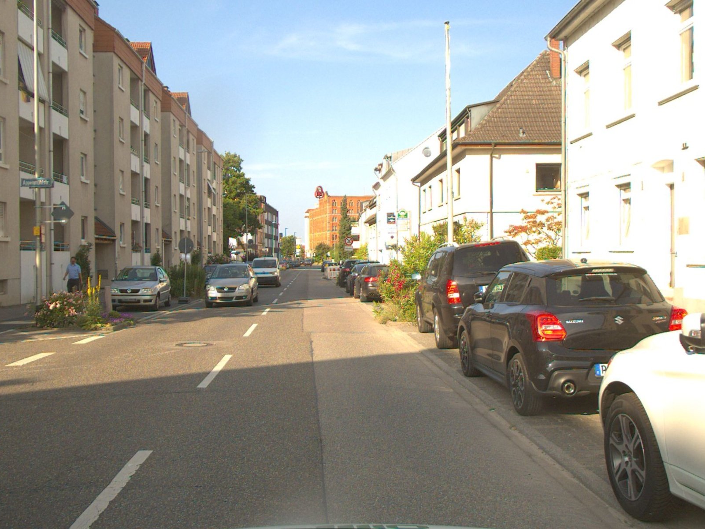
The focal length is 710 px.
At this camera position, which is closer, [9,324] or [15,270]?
[9,324]

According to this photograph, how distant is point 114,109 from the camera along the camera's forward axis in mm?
37733

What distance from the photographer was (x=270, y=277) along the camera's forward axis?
43409 millimetres

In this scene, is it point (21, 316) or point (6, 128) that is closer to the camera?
point (21, 316)

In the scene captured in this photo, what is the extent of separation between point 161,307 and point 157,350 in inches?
489

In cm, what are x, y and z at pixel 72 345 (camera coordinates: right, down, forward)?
(-526, 145, 1321)

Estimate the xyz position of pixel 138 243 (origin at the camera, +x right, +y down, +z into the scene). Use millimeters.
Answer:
(-13162, -1265, 43468)

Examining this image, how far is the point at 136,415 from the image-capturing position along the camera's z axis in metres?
6.93

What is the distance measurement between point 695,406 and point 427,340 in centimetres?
1020

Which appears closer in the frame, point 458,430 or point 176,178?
point 458,430

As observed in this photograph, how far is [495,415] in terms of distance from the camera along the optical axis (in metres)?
7.32

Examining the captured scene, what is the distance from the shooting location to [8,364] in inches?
421

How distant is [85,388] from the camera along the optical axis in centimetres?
860

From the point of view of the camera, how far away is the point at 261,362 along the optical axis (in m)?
10.7

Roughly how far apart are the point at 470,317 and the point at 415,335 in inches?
212

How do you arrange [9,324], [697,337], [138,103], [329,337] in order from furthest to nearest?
[138,103]
[9,324]
[329,337]
[697,337]

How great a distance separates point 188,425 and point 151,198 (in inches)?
1666

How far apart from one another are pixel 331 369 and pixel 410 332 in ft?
17.3

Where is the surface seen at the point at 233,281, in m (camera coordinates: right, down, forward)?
(-4.18, 0.57, 24.96)

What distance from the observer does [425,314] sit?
14755 mm

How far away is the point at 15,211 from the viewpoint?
2477 cm

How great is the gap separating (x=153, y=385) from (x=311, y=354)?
11.2 ft

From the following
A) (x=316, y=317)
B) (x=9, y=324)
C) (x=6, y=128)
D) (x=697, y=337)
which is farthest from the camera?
(x=6, y=128)
